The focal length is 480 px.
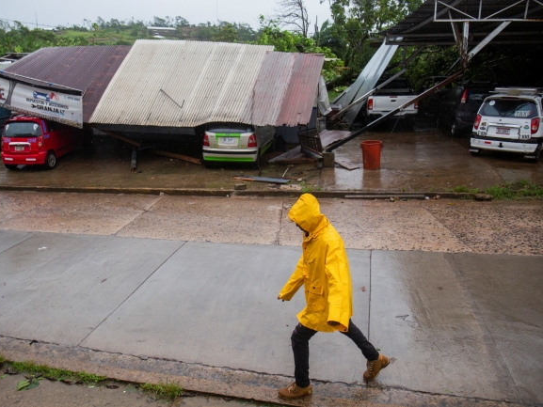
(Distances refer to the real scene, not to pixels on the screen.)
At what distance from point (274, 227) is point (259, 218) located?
685mm

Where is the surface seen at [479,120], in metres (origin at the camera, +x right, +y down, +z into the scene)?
(5.39, -2.15, 12.53)

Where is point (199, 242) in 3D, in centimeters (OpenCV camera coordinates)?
(-116, 63, 770)

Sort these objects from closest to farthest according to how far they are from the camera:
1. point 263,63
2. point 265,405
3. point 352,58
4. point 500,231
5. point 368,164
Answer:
1. point 265,405
2. point 500,231
3. point 368,164
4. point 263,63
5. point 352,58

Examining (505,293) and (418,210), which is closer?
(505,293)

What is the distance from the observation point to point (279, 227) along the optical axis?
333 inches

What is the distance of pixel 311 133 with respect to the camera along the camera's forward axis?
13732mm

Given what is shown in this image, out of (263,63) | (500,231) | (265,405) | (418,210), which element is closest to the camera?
(265,405)

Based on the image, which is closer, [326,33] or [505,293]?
[505,293]

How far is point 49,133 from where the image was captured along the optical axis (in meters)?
13.7

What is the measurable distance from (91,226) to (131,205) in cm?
157

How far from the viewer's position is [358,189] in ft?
34.7

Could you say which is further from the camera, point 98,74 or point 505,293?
point 98,74

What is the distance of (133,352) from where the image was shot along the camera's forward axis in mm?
4802

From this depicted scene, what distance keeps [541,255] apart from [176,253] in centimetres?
524

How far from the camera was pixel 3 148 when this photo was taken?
43.8 ft

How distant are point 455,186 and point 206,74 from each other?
766 centimetres

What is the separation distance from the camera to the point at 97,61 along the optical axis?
15.5m

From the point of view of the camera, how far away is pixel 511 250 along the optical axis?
23.0ft

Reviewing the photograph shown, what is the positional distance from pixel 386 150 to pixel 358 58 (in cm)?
1237

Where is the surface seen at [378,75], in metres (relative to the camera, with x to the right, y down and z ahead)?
(4.00, -4.77, 18.00)

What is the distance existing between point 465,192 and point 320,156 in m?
3.87

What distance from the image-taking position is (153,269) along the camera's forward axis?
263 inches
